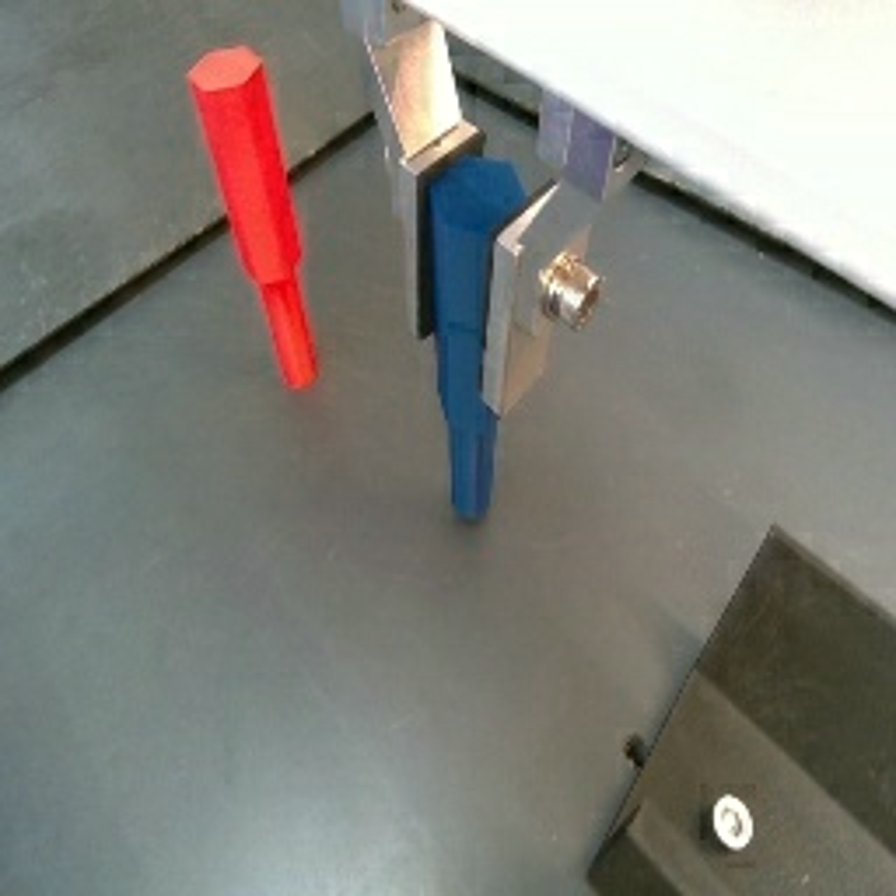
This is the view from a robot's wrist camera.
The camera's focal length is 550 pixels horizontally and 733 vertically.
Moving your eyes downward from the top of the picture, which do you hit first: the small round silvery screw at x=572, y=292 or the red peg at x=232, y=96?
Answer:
the red peg
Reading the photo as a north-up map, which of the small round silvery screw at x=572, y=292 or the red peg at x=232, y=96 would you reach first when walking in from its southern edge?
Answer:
the small round silvery screw
